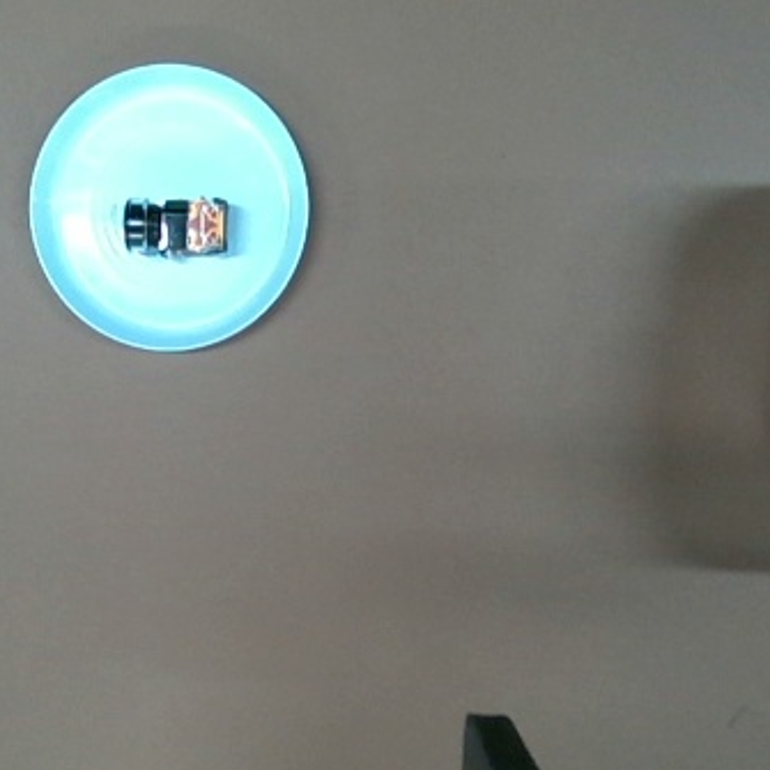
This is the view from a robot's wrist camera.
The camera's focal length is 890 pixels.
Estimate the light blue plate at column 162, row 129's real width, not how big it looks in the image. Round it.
about 18 centimeters
